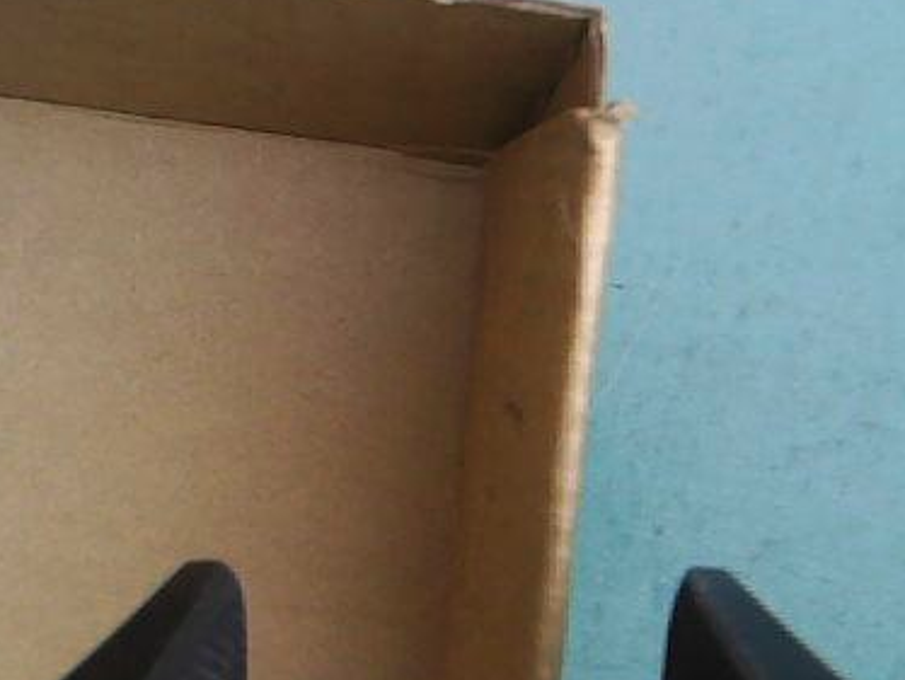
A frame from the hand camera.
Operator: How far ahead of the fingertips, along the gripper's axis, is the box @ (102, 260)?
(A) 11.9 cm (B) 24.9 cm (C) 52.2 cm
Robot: A
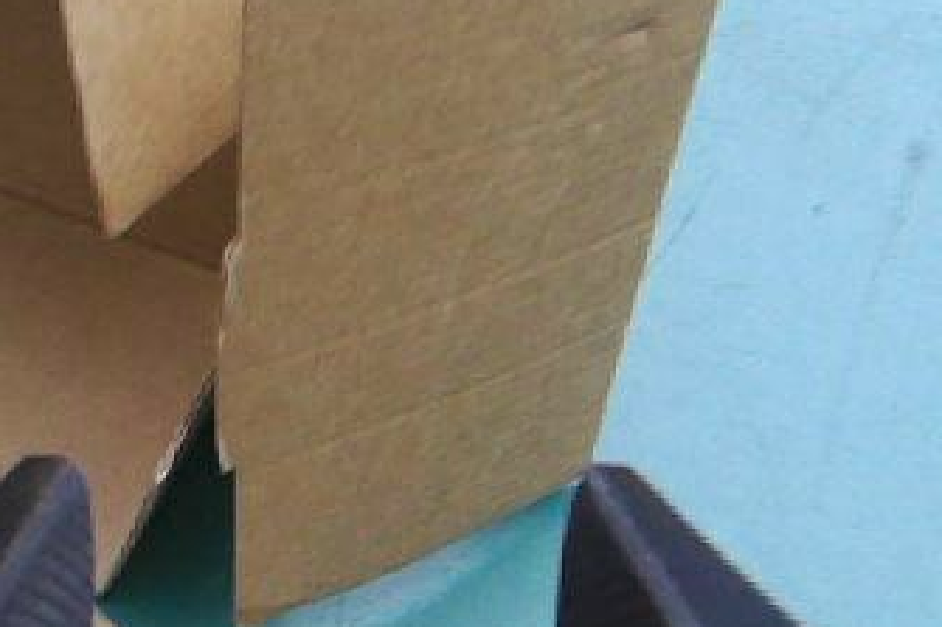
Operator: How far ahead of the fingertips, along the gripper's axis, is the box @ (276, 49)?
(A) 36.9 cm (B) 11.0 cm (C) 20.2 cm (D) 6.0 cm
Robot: B
